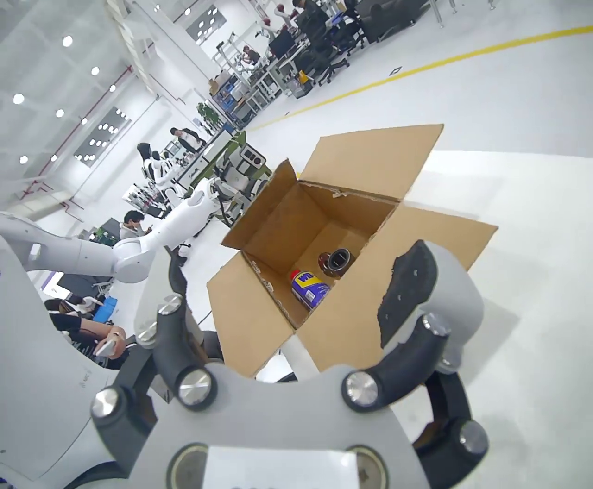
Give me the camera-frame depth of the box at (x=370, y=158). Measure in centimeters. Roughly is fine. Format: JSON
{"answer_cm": 37}
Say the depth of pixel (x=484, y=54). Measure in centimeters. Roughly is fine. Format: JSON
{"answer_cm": 157}
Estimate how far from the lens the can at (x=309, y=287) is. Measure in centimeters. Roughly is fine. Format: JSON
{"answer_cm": 46}
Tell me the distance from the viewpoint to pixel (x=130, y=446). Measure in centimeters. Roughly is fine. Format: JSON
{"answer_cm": 5}
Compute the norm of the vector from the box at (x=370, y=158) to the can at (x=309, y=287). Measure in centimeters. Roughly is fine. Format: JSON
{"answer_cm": 27}
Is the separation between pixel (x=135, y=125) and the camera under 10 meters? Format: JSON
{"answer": true}
